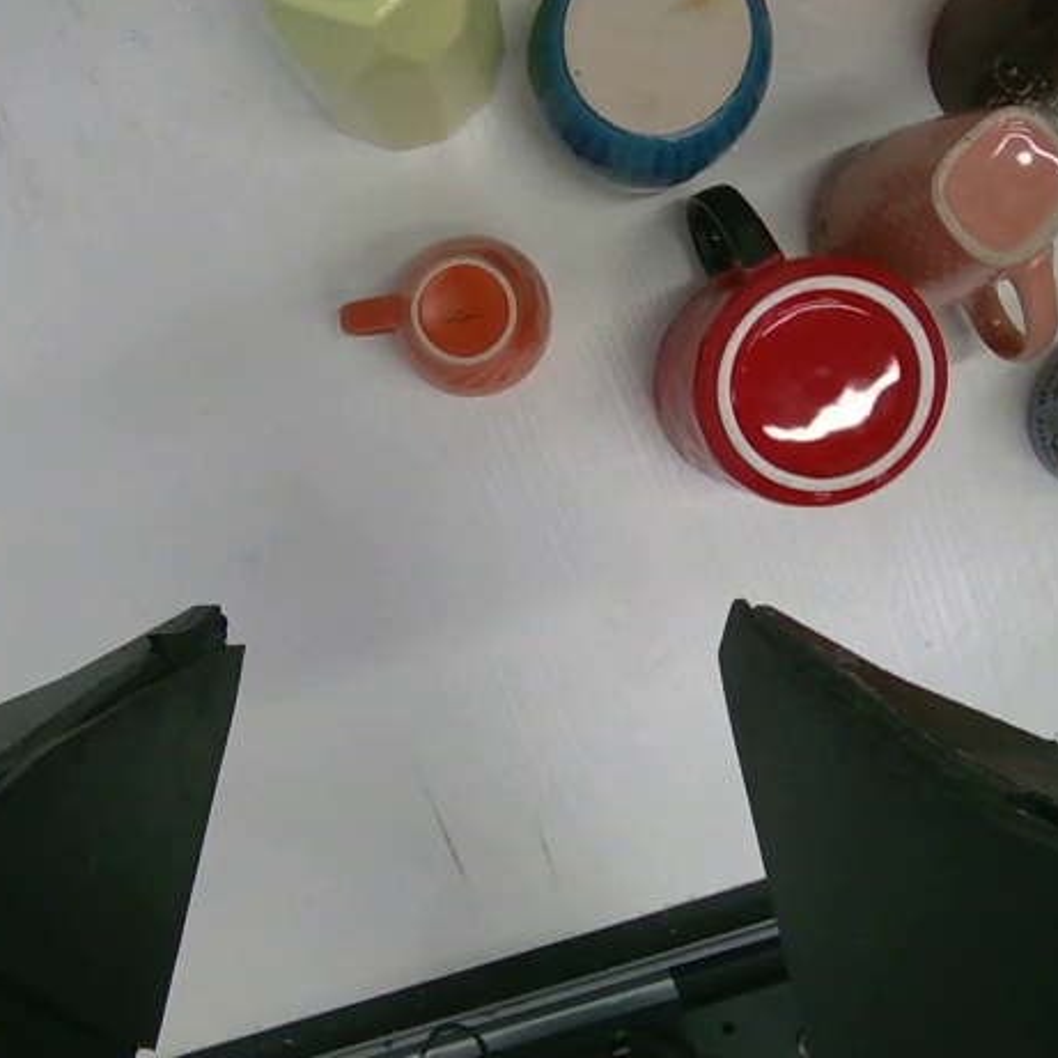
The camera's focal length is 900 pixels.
Question: Is the orange mug at (467, 310) narrow enough to fit between fingers with a 5.2 inches opening?
Answer: yes

Question: in the frame, does the blue mug at (650, 47) sit left or right of the orange mug at (467, 310)?
Answer: right

Question: The blue mug at (650, 47) is the goal: which vertical direction on screen gets the orange mug at (467, 310) there?
Answer: up

